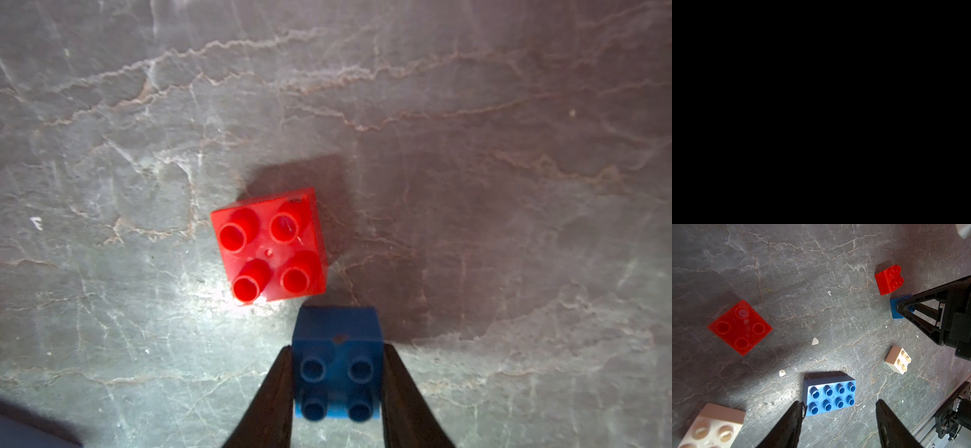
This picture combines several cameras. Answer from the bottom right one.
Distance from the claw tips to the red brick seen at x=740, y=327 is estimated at 9.8 centimeters.
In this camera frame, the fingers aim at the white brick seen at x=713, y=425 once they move down.
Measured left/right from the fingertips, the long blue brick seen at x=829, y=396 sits 1.0 centimeters left.
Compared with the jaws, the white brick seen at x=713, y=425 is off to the left.
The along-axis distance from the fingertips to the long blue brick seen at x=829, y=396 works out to 3.5 centimeters.
